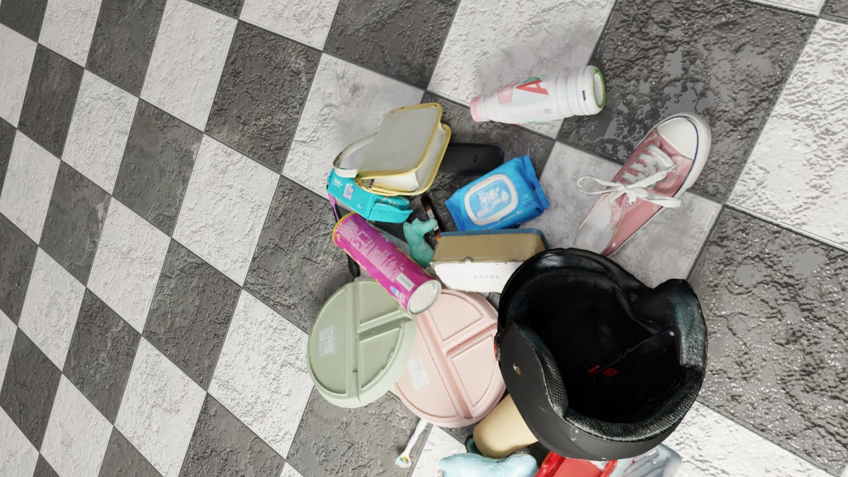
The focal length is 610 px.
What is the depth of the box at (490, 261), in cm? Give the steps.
Edge pixels: (433, 253), (548, 247)
Real size parallel to the image plane ≈ 17.2 cm
Size in the image = √((548 − 433)² + (253 − 247)²) = 115 px
Depth = focal length × real size ÷ size in the image = 610 × 17.2 ÷ 115 = 91.2 cm
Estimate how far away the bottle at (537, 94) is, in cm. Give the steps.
Edge pixels: (471, 115), (605, 87)
Real size parallel to the image plane ≈ 20.3 cm
Size in the image = √((605 − 471)² + (115 − 87)²) = 137 px
Depth = focal length × real size ÷ size in the image = 610 × 20.3 ÷ 137 = 90.4 cm
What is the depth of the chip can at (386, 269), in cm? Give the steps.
Edge pixels: (337, 222), (432, 304)
Real size parallel to the image plane ≈ 20.9 cm
Size in the image = √((432 − 337)² + (304 − 222)²) = 125 px
Depth = focal length × real size ÷ size in the image = 610 × 20.9 ÷ 125 = 102.0 cm
